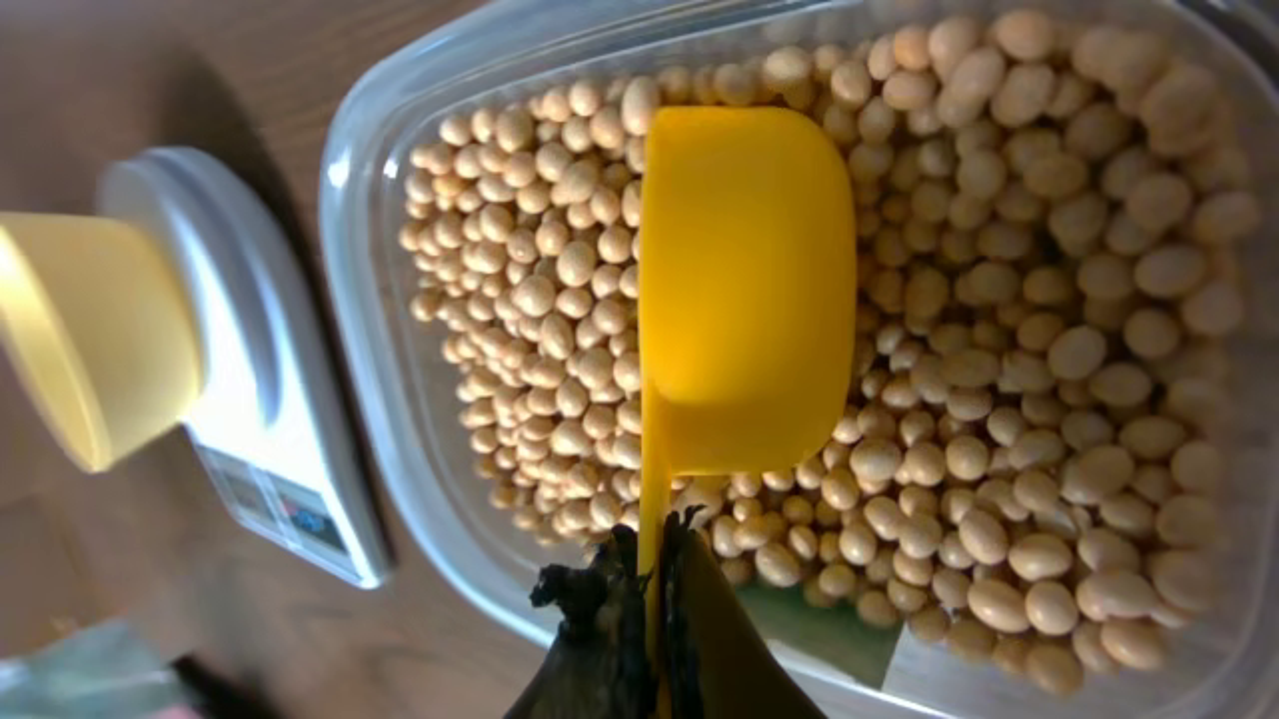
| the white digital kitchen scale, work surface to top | 1.5 inches. |
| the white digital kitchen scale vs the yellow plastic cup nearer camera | The yellow plastic cup. |
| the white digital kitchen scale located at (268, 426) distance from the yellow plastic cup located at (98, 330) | 3.0 inches. |
